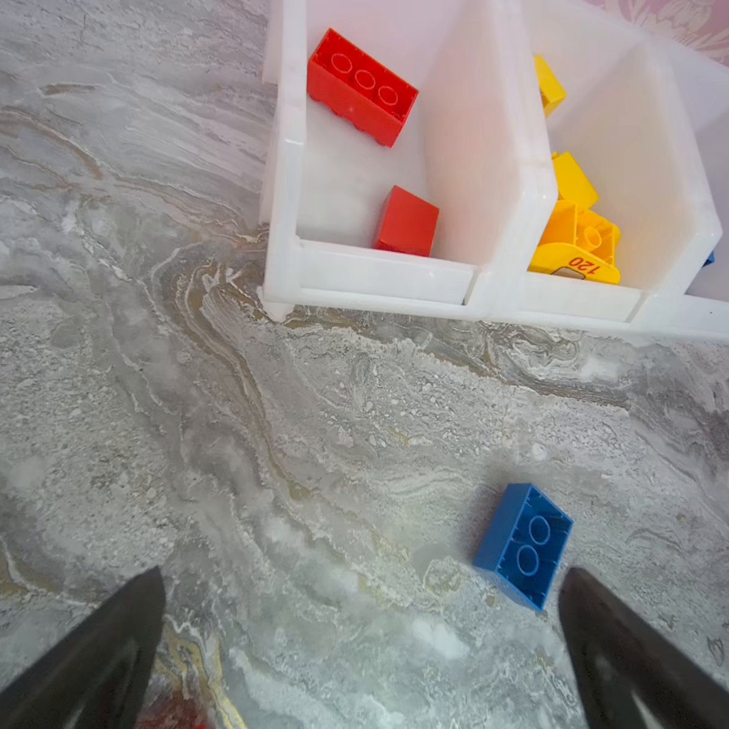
### If the blue brick seen at x=526, y=537 started tipping sideways toward the long red lego seen at x=352, y=82, which side of the blue brick seen at x=526, y=537, right or left as the camera sees it, would need a brace?
Left

### After rotating the image 180 degrees, would the long red lego seen at x=352, y=82 be shown higher than the blue brick seen at x=526, y=537?
No

### Does moving the long red lego seen at x=352, y=82 rightward, as the camera sees it, eat into the gap between it and the blue brick seen at x=526, y=537?
Yes

